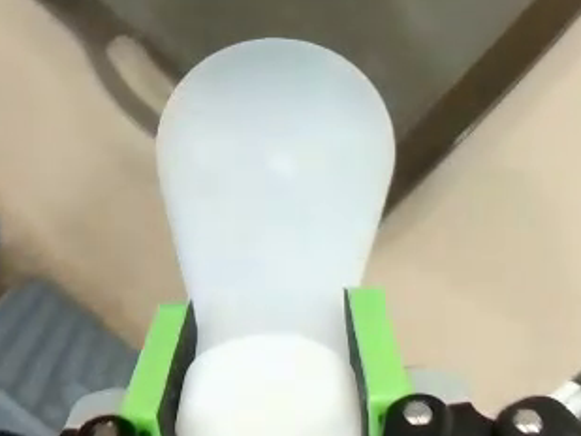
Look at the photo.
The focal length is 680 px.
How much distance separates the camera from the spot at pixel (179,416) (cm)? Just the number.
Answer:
13.0
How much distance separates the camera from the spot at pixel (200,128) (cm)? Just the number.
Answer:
20.2
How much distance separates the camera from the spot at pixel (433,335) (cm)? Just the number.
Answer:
46.3
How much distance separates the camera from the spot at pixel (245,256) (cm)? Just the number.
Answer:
16.3
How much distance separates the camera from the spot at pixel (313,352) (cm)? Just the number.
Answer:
13.0
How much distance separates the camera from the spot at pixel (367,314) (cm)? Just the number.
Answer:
14.5
